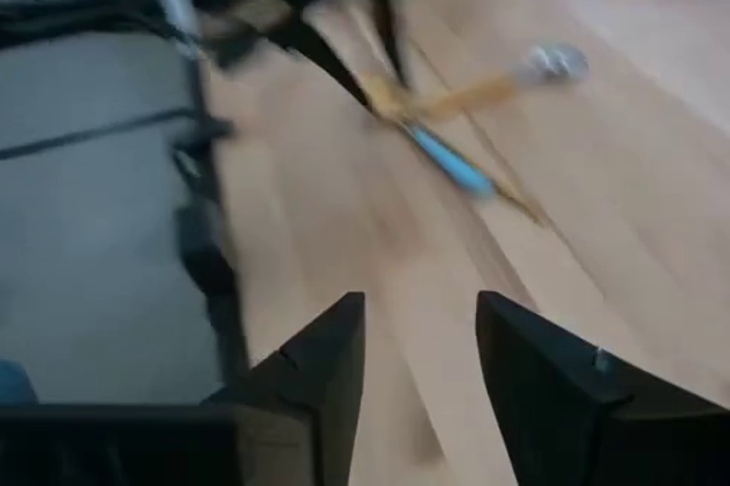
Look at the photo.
**Tell me how far into the scene the light blue handle at 463,173 sits, measured from the camera. I need it in centimetres.**
~37.2 centimetres

**Do I correct left or right to get aligned with the light blue handle at 463,173?**
right

